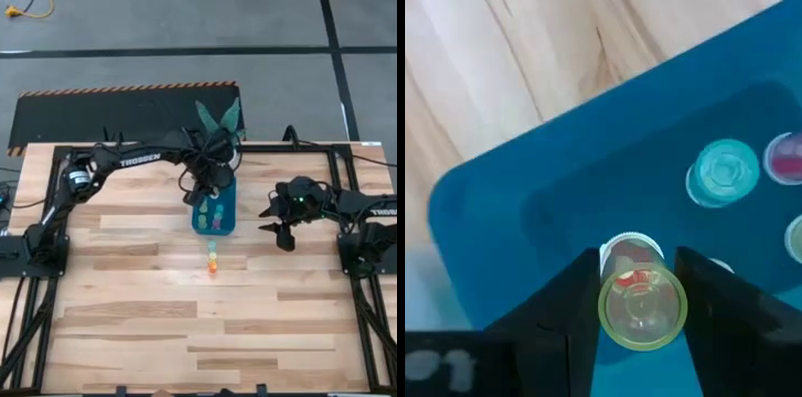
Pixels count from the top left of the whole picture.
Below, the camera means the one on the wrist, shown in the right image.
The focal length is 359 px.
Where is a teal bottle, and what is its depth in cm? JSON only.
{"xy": [724, 174], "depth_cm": 12.6}
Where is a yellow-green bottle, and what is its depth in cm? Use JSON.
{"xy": [641, 307], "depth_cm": 8.6}
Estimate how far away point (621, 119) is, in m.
0.166
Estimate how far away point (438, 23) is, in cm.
21.0
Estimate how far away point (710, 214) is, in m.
0.186
